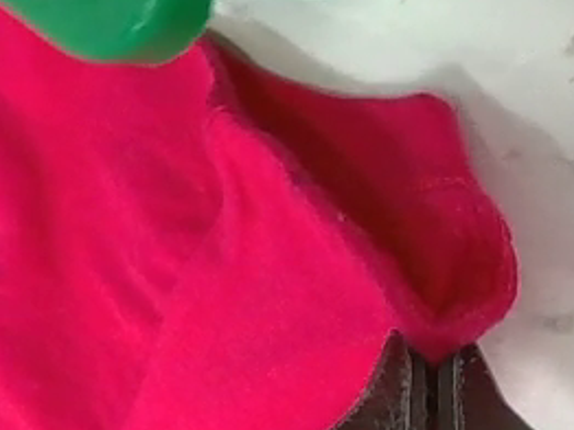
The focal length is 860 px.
For this image, determine the depth of the spot at (x=384, y=255). Use mm. Answer: 160 mm
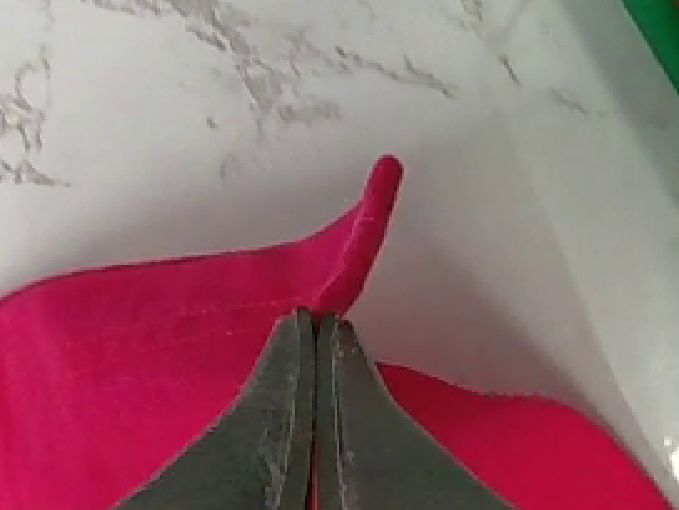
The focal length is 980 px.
For this image, determine the depth of the spot at (x=433, y=418). Use mm. Answer: 219 mm
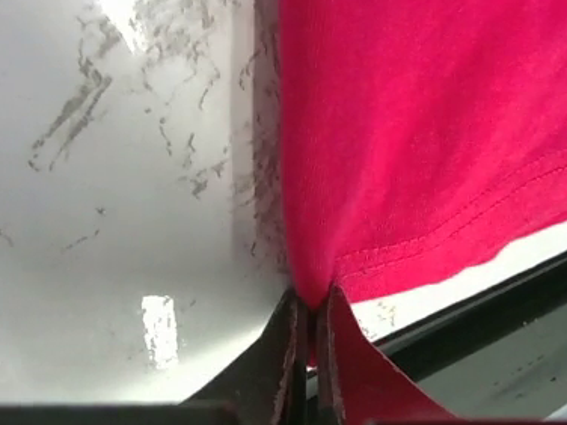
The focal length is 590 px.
For this image, determine the depth of the spot at (x=373, y=312). Use mm. Answer: 174 mm
